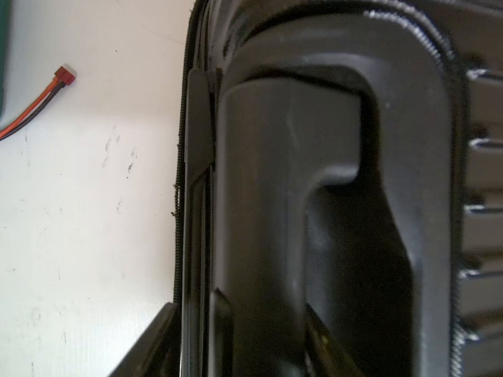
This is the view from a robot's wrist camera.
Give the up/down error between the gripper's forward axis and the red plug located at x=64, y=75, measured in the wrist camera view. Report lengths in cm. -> Up 7.8 cm.
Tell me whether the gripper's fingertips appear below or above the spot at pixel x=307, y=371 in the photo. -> Above.
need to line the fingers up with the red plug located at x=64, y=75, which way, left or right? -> Left.
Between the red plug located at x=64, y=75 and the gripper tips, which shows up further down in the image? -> The gripper tips.
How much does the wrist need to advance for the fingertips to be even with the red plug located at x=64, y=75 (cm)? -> 17.8 cm.
